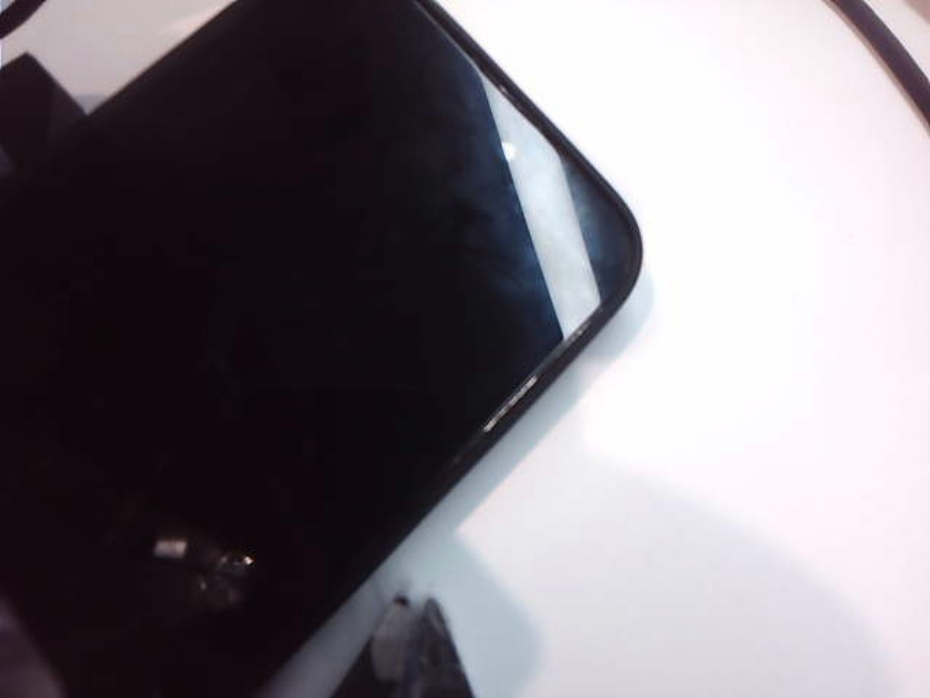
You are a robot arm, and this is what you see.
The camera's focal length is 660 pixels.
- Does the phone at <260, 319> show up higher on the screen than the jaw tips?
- Yes.
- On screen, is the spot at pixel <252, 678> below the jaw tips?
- Yes.
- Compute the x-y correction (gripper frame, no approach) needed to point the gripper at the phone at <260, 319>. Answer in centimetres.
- Move the gripper 3.1 cm to the left and 2.3 cm up.
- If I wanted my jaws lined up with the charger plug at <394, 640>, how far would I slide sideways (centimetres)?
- It's 0.1 cm to the left.
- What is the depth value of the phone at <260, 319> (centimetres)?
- About 12.1 cm.
